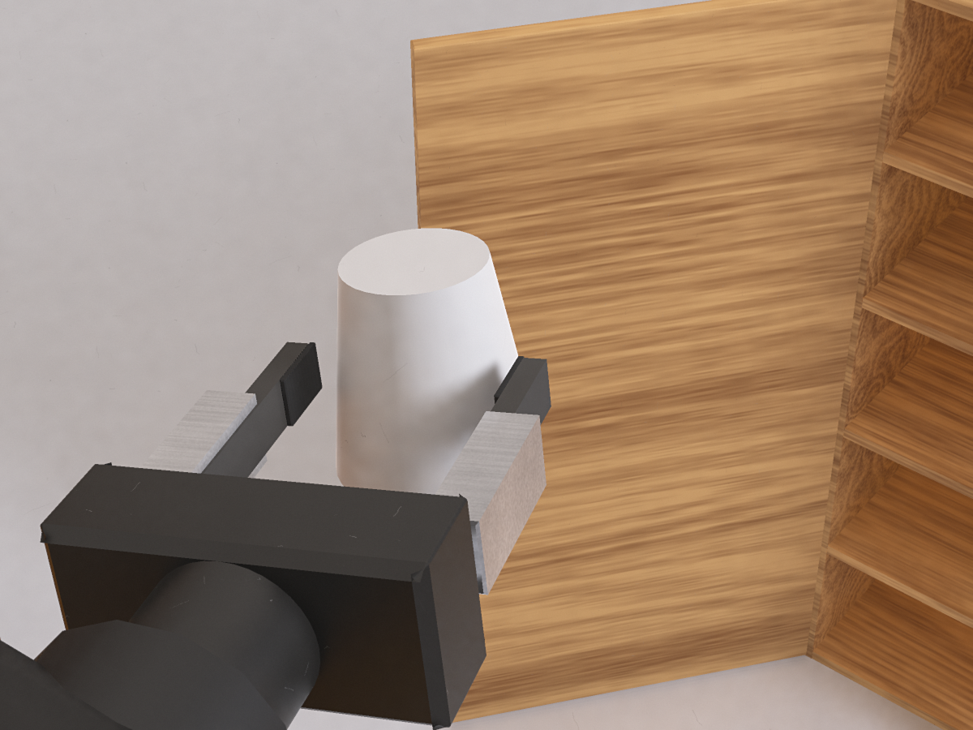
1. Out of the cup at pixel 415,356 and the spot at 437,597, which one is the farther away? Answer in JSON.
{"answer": "cup at pixel 415,356"}
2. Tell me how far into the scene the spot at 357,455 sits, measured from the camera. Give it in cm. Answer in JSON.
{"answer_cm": 71.7}
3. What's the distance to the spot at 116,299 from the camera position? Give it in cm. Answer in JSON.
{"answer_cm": 240.0}
